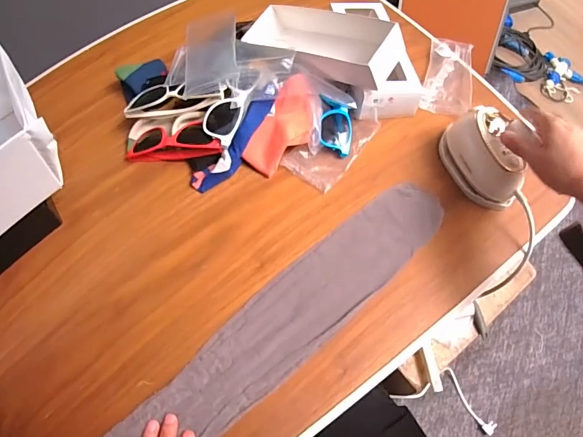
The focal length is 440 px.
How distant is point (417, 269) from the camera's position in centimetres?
51.8

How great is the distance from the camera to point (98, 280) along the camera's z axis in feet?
1.629

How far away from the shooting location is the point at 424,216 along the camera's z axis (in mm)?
549

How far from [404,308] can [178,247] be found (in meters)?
0.280

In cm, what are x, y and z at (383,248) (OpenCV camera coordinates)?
(11.2, 3.5, 52.8)

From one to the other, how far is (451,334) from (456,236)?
50.3cm

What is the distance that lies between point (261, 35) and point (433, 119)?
283mm

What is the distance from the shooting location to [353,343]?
0.474 m

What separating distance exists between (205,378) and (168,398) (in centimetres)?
4.7

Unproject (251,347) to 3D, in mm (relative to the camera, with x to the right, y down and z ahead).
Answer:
(-46, 139, 465)

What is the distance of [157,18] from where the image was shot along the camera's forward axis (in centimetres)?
73.7

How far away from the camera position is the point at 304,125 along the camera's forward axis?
22.25 inches

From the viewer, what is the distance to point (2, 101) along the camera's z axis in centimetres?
50.6

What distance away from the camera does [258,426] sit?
0.426 meters

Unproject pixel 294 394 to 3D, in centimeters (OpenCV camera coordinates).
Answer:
(0.1, 18.6, 44.3)

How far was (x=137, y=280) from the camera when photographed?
50.0 centimetres

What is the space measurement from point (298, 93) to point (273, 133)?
0.063m
